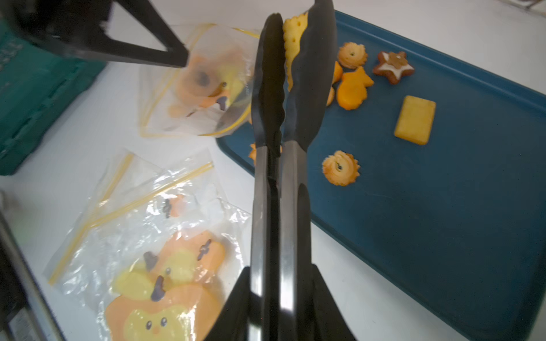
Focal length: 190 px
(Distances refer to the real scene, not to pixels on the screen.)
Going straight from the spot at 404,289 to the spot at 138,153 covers 375 mm.
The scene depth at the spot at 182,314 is 218 mm.
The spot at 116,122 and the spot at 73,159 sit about 82 mm from each other.
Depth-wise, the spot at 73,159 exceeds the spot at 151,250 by 58 mm.
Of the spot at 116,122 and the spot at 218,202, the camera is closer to the spot at 218,202.
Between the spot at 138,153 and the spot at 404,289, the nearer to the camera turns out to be the spot at 404,289.
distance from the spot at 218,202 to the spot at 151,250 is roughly 101 mm
